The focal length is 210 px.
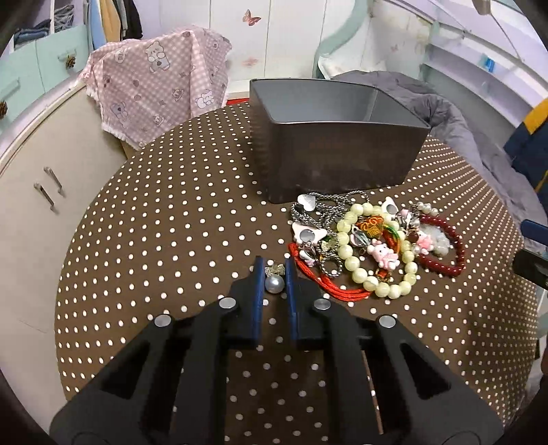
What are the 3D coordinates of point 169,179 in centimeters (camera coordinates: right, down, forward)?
(-9.5, -2.9, 17.2)

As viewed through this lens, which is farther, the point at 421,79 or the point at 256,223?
the point at 421,79

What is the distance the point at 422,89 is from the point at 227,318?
170.5cm

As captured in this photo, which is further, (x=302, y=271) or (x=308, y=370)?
(x=302, y=271)

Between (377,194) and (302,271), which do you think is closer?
(302,271)

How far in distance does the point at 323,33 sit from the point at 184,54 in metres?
1.13

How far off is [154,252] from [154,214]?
0.04 m

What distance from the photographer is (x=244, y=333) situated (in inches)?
2.54

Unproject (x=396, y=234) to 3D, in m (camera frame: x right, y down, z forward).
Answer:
(0.089, 0.017, 0.137)

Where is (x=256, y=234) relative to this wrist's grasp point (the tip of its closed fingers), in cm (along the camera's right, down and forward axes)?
(-1.2, -1.9, 1.2)

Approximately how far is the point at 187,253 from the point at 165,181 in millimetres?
80

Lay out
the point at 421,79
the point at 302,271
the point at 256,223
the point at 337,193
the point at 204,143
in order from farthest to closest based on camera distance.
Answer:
the point at 421,79
the point at 204,143
the point at 337,193
the point at 256,223
the point at 302,271

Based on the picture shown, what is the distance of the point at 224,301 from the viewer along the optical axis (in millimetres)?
77

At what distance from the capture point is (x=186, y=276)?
119 millimetres

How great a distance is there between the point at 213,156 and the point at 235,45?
141.5 centimetres

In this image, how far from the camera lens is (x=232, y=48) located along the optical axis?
3.609 ft

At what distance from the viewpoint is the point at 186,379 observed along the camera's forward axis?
4.0 centimetres

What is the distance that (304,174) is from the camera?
5.61 inches

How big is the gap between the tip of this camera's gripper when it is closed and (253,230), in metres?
0.03

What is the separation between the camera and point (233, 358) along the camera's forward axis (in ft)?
0.30

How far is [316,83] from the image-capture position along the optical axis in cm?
17.5

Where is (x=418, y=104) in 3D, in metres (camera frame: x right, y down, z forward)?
(0.754, -0.561, 0.815)

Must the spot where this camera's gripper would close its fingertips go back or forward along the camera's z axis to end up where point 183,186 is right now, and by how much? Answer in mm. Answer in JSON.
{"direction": "forward", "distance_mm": 37}

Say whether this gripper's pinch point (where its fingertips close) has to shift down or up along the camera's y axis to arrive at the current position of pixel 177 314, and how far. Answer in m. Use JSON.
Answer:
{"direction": "down", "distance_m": 0.025}

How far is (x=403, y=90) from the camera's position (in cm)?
97.3

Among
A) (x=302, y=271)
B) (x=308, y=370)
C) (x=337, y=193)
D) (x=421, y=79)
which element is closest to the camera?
(x=308, y=370)

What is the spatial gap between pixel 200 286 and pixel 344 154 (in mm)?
126
